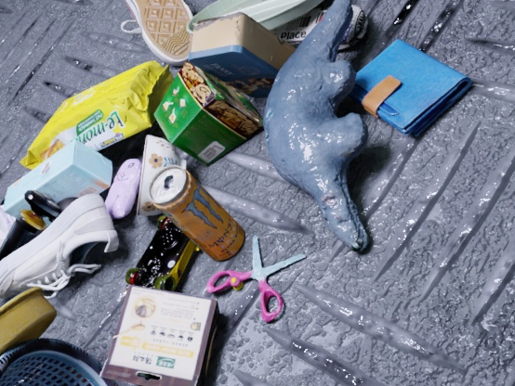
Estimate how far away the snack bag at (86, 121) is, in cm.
132.6
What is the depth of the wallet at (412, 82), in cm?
106.4
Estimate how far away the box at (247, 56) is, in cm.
115.1
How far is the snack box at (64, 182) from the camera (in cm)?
129.4
